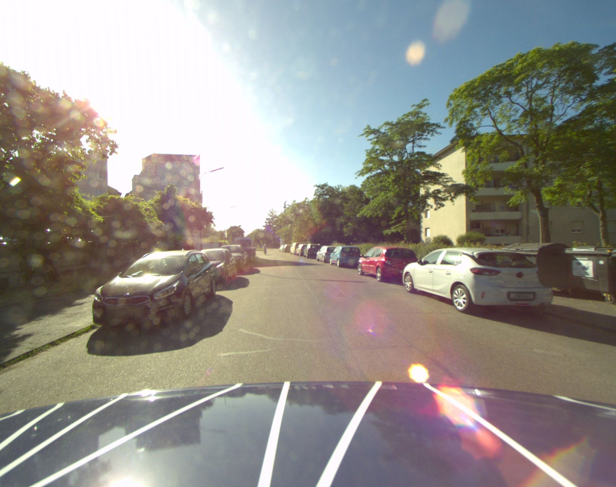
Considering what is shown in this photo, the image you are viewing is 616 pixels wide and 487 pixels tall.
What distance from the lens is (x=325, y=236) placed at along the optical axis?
48.8 meters

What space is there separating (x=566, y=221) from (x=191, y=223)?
129 ft

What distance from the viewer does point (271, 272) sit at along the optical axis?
52.7ft

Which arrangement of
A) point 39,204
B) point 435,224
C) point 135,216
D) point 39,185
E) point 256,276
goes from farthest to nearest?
point 435,224, point 135,216, point 256,276, point 39,204, point 39,185

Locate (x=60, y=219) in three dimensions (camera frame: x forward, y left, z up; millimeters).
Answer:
(9361, 9210, 890)

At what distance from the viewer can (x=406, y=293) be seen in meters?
9.09

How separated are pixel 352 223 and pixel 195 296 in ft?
175

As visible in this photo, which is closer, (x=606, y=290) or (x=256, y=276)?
(x=606, y=290)

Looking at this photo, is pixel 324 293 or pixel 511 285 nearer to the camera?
pixel 511 285

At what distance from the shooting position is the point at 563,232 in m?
32.4

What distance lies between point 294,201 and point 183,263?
239 ft

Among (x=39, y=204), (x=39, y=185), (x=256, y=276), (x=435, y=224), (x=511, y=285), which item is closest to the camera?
(x=511, y=285)

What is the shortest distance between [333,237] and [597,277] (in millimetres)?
46265

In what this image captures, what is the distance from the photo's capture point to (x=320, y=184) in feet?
172

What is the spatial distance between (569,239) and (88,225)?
44.0 meters

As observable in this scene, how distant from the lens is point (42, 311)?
6.39 m

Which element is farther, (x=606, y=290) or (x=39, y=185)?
(x=39, y=185)

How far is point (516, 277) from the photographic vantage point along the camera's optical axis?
228 inches

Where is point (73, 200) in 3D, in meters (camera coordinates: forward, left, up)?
(9.34, 8.69, 1.59)

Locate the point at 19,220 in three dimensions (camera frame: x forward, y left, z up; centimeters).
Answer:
(766, 889, 71)

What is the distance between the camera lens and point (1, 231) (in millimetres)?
7746

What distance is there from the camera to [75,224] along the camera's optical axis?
425 inches

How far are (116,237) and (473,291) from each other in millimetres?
16032
